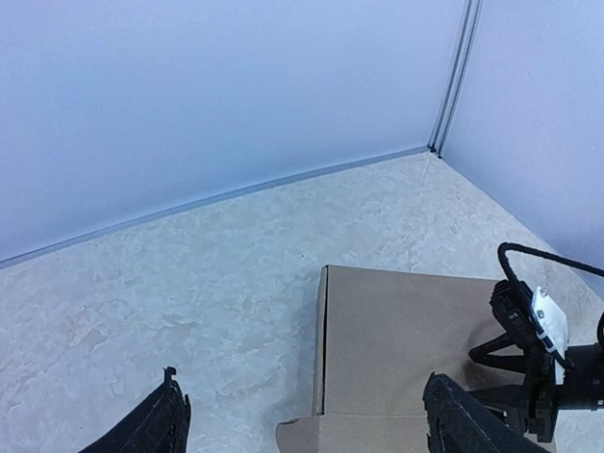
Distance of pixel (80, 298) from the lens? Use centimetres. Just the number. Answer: 39.9
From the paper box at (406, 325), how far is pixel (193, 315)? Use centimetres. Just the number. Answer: 25.6
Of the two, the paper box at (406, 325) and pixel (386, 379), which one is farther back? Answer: paper box at (406, 325)
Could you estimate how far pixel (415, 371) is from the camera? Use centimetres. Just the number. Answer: 30.0
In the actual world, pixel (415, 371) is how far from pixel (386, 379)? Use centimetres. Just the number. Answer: 3.3
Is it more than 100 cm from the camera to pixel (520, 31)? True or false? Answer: False
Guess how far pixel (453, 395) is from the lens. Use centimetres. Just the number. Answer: 7.5
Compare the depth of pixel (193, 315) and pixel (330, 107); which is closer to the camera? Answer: pixel (193, 315)
